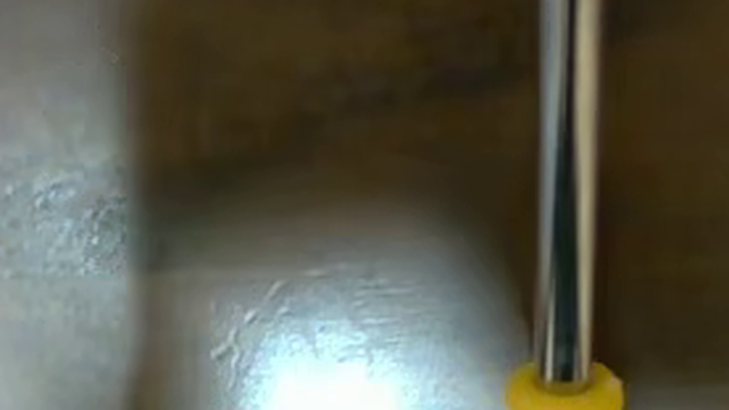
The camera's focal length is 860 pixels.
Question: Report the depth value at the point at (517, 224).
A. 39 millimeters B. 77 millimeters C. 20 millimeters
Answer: B. 77 millimeters

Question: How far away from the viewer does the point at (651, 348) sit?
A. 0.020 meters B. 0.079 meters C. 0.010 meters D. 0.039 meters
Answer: B. 0.079 meters

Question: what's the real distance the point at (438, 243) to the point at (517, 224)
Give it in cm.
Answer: 0.7 centimeters

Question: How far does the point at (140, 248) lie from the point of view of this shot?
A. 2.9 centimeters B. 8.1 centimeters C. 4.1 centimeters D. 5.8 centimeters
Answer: B. 8.1 centimeters

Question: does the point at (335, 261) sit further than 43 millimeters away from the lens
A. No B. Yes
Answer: B. Yes

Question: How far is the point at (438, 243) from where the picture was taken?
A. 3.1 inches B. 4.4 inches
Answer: A. 3.1 inches

